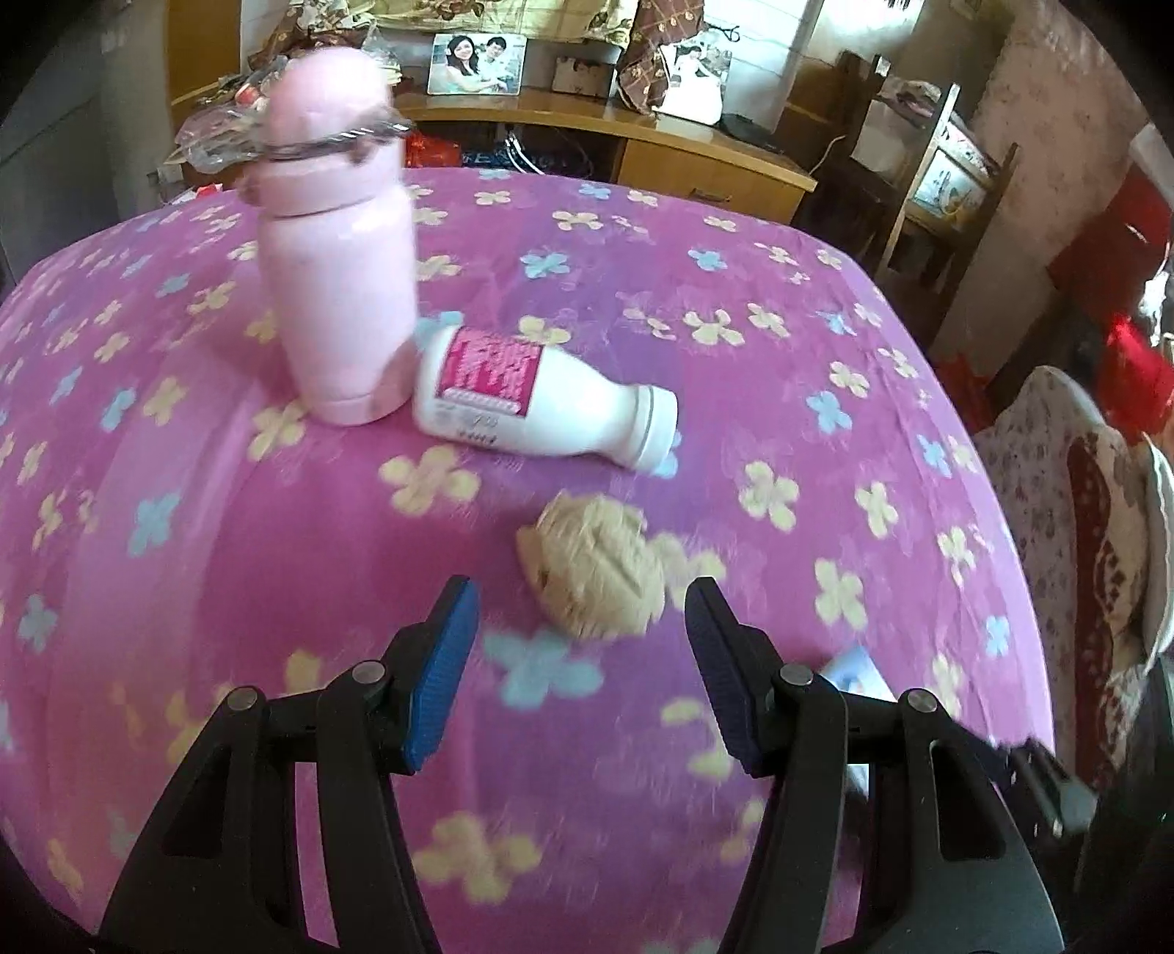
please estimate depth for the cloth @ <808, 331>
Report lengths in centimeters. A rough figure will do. 33 cm
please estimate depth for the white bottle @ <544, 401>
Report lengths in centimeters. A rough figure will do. 18 cm
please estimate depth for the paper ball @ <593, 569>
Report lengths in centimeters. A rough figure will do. 14 cm
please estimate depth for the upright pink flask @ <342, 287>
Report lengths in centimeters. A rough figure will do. 14 cm
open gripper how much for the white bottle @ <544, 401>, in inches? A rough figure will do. 2 in
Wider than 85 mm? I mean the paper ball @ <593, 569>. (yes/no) No
